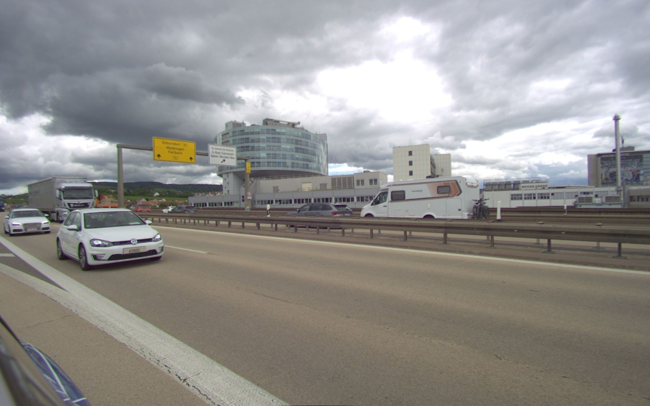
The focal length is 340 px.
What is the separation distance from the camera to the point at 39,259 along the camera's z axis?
32.6 ft

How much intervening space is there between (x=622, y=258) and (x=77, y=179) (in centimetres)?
3908

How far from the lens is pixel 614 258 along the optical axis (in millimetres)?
7070

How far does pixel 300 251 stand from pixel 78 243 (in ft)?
18.9

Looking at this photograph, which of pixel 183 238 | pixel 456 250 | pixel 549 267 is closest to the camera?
pixel 549 267

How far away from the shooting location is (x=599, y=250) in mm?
8045

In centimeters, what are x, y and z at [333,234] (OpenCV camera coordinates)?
(53, 125, 1342)

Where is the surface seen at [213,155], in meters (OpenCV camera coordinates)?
(-12.59, -5.31, 40.06)

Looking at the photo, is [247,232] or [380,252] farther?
[247,232]

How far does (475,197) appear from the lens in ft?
53.5

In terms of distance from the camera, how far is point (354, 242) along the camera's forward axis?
11.2 metres

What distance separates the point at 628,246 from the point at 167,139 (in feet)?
123

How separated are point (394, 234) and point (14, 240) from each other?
699 inches

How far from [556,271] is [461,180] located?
36.3 feet

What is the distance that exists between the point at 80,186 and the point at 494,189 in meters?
33.3

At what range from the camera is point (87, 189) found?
31.0 m

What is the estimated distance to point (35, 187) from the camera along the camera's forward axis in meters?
35.4

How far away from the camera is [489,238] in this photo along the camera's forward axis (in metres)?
10.4

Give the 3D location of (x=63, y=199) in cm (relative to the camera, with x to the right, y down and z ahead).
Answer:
(-2238, -22, 2942)

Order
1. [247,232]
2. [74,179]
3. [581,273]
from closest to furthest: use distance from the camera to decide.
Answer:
[581,273] → [247,232] → [74,179]

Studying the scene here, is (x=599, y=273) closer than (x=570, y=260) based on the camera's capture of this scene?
Yes

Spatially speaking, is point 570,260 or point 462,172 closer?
point 570,260

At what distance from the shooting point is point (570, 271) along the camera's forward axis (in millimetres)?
6389
